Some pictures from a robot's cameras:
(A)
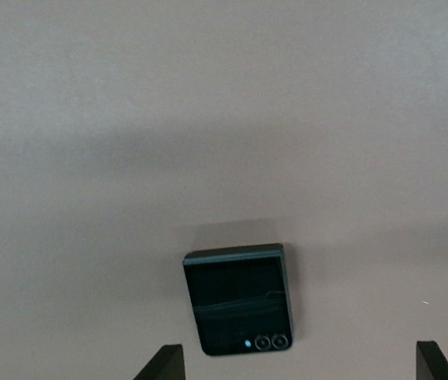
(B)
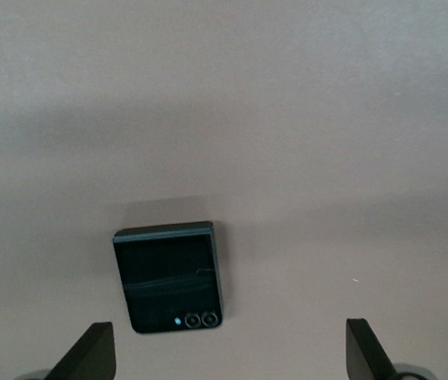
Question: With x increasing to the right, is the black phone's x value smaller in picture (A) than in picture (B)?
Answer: no

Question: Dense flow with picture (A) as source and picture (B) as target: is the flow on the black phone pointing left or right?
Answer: left

